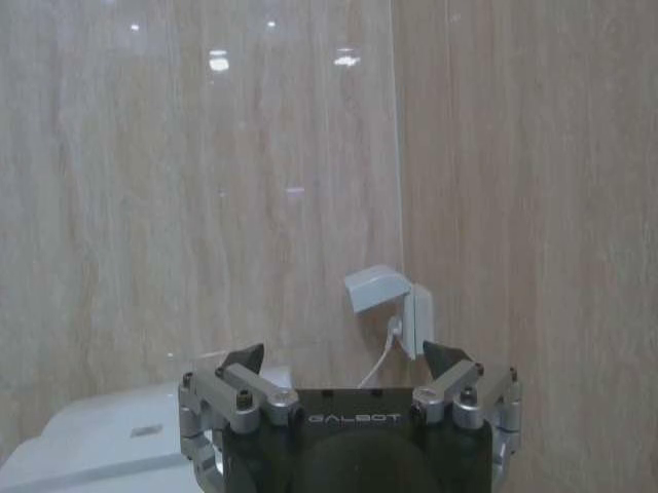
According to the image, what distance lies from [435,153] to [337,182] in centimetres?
21.7

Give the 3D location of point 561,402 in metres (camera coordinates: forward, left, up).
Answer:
(0.327, -0.231, -0.113)

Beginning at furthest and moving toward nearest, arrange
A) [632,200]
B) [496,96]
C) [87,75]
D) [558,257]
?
[87,75], [496,96], [558,257], [632,200]

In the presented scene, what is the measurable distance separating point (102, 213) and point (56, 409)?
0.305 meters

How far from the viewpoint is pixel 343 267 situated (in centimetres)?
70.4

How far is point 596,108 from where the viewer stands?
273mm

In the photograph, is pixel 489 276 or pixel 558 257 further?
pixel 489 276

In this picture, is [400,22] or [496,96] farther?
[400,22]

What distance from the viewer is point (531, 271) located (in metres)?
0.358

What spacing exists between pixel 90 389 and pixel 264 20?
0.663 meters

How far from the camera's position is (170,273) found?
66.6 centimetres

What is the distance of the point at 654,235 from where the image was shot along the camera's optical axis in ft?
0.776

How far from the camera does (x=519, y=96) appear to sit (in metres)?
0.357

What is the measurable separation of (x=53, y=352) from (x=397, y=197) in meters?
0.732

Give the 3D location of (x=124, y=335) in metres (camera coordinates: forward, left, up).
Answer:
(0.662, 0.417, -0.126)

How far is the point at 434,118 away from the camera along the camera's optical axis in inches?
21.65

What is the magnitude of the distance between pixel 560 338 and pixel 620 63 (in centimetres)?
18.8

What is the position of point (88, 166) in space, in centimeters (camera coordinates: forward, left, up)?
(63.2, 46.7, 12.3)

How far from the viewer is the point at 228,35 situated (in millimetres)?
666

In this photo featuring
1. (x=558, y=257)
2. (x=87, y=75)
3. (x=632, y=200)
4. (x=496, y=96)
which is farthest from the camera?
(x=87, y=75)

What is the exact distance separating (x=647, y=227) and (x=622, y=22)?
0.119 metres

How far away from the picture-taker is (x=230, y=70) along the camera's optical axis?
660mm

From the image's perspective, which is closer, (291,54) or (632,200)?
(632,200)
